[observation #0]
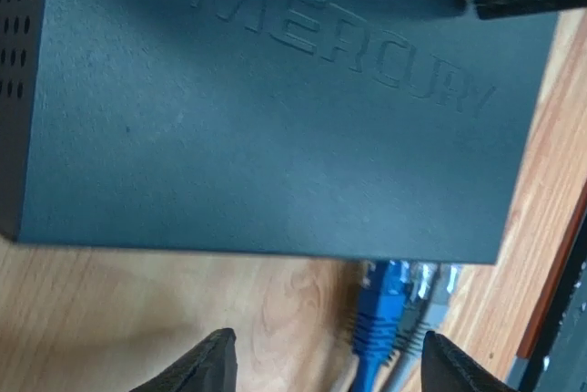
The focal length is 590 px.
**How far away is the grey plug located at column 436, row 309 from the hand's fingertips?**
6.9 centimeters

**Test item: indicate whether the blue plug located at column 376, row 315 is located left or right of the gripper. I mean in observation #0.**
right

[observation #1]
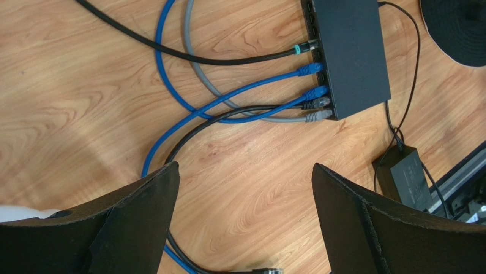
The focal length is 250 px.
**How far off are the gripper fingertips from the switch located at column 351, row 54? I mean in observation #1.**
25.0 centimeters

